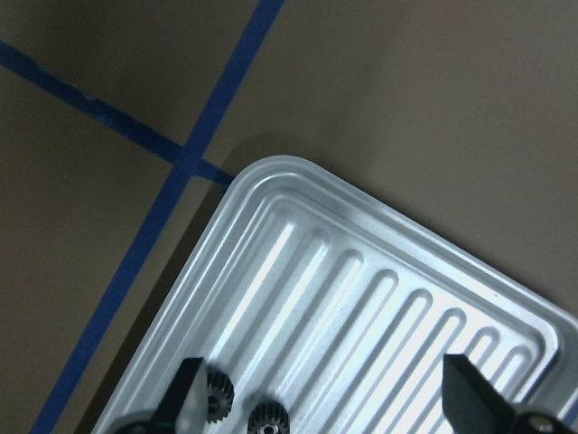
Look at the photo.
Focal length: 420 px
Am I supposed to move up or down in my camera frame to point at the small dark bearing gear at (269, 418)? Reply in plain English.

The answer is down.

What lateral offset do the fingertips have to make up to be aligned with the small dark bearing gear at (269, 418)? A rough figure will do. Reply in plain English.

Should be 2 cm left.

Give the along-axis distance from the fingertip plane to the ribbed metal tray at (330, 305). A rough figure will do. Reply in plain English.

Approx. 5 cm.

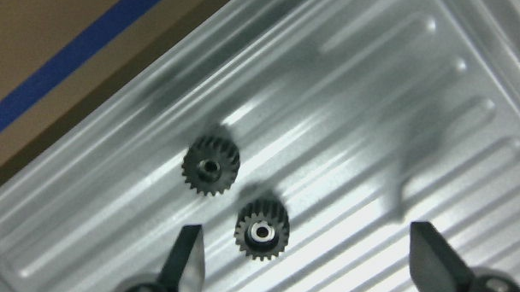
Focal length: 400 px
Am I supposed to move up or down in my camera frame to point at the ribbed metal tray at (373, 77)? Reply in plain English.

The answer is up.

What lateral offset do the fingertips have to make up to be aligned with the ribbed metal tray? A rough figure will do. Reply in plain English.

Should be 3 cm right.

